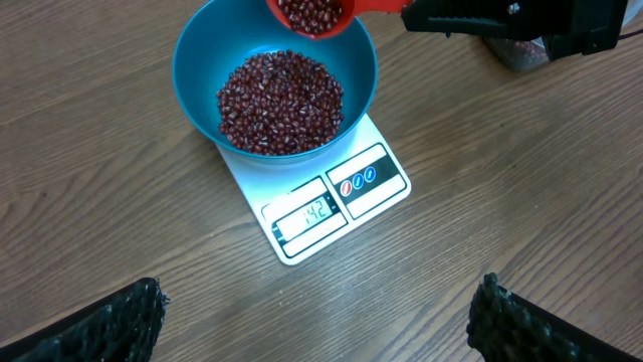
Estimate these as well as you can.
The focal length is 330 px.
In the tool frame, the up-or-down offset from the tool line to the blue bowl seen at (233, 30) is 6.5 centimeters up.
In the pointing direction, the distance still to close between the jaws and the blue bowl seen at (233, 30) is 27.3 centimeters.
The off-center distance of the white scale seen at (313, 197) from the gripper centerline is 0.8 centimeters to the left.
From the viewpoint of this photo, the white scale seen at (313, 197) is 32.2 centimeters away.
